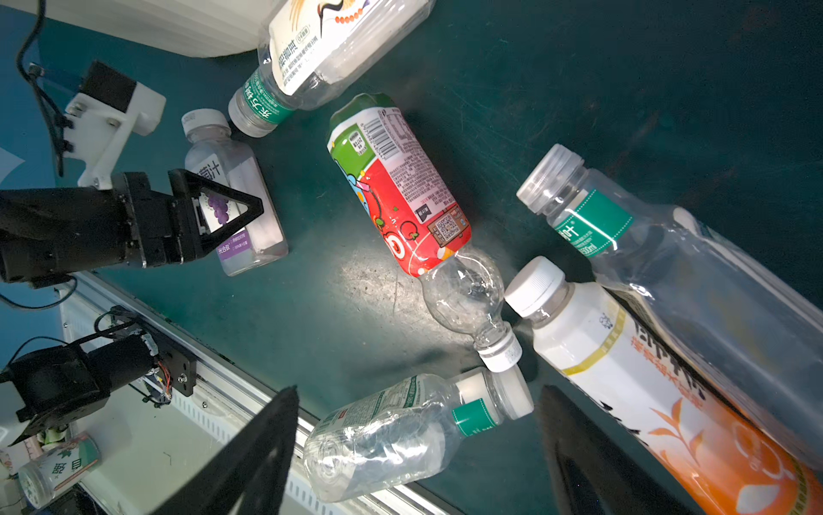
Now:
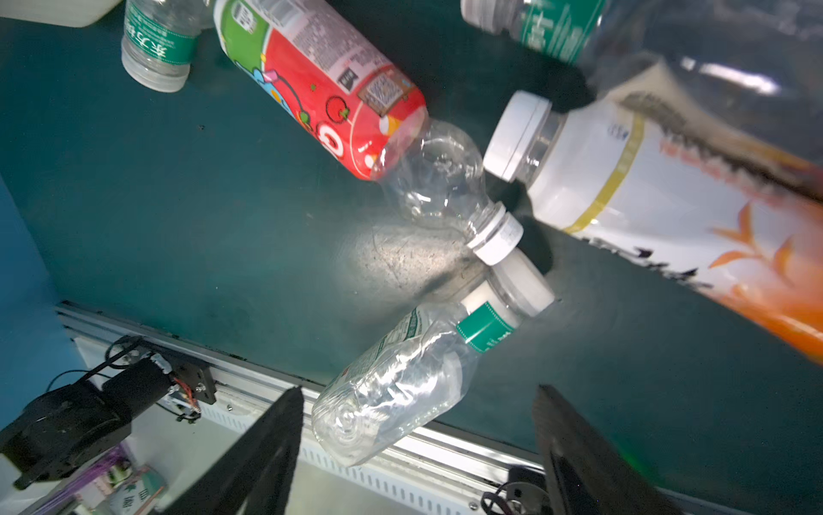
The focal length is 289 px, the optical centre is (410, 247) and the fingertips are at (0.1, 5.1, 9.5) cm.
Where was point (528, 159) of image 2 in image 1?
[541, 310]
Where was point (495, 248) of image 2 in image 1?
[499, 362]
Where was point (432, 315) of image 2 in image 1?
[430, 389]
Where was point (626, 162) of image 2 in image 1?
[607, 345]
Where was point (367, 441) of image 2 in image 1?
[343, 481]
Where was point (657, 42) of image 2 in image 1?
[645, 276]
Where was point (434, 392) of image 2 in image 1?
[421, 461]
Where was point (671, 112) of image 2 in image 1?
[643, 311]
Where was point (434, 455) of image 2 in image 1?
[392, 503]
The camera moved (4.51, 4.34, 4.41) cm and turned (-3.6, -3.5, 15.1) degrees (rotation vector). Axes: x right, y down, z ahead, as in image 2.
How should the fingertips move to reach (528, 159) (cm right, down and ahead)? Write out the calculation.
Match in image 1: (541, 310)
Lens distortion: small, but non-square pixels can throw off triangulation
Depth by eye ≈ 14.4 cm
Right of the camera ≈ 5.9 cm
Down from the camera ≈ -4.1 cm
Offset = (right, down, depth) - fingertips = (5.9, -4.1, 14.4) - (0.1, 5.1, 9.5) = (5.8, -9.2, 4.9) cm
Between the fingers? no
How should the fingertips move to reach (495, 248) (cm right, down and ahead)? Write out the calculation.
Match in image 1: (499, 362)
Lens distortion: small, but non-square pixels can throw off triangulation
Depth by eye ≈ 16.7 cm
Right of the camera = (x - centre x) · depth / focal length = (495 - 410) · 16.7 / 289 = 4.9 cm
Down from the camera = (y - centre y) · depth / focal length = (248 - 247) · 16.7 / 289 = 0.1 cm
Offset = (right, down, depth) - fingertips = (4.9, 0.1, 16.7) - (0.1, 5.1, 9.5) = (4.8, -5.0, 7.2) cm
Between the fingers? no
